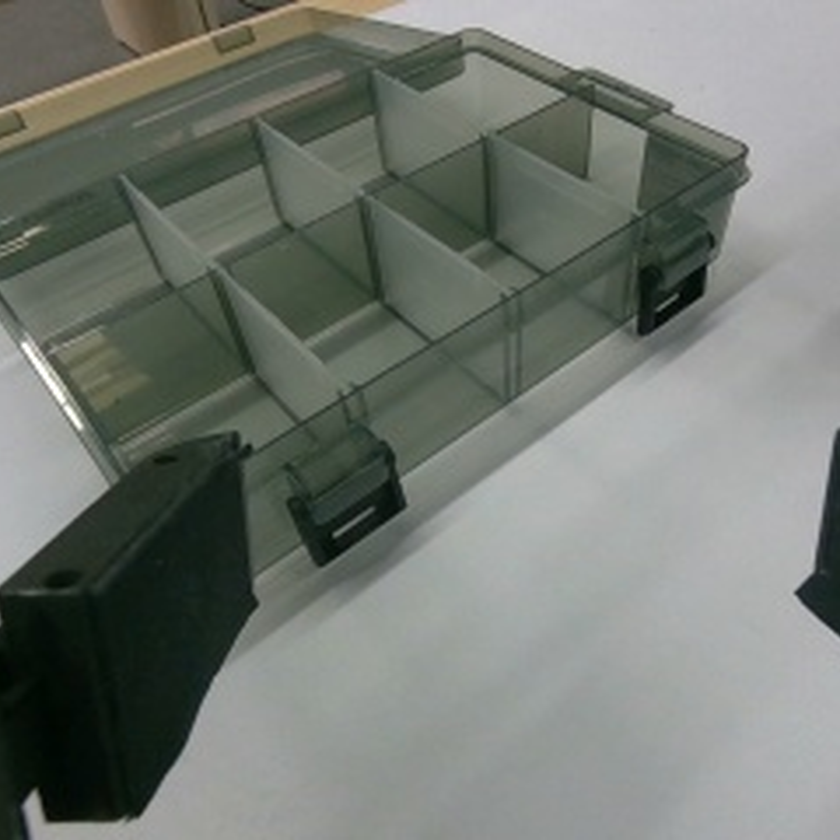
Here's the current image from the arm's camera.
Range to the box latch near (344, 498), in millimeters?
174 millimeters

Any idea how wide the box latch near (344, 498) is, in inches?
1.0 inches

